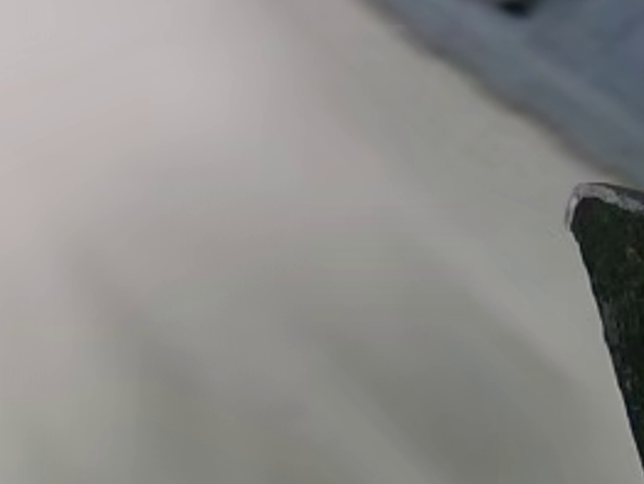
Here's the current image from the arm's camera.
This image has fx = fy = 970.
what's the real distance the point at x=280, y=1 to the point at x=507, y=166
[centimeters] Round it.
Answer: 8cm.
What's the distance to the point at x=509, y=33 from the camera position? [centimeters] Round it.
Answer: 25cm.
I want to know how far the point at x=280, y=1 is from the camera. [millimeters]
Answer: 266mm.
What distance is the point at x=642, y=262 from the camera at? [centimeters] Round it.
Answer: 10cm.
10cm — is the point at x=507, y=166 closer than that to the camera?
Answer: No.
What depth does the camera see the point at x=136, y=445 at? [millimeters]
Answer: 191mm.
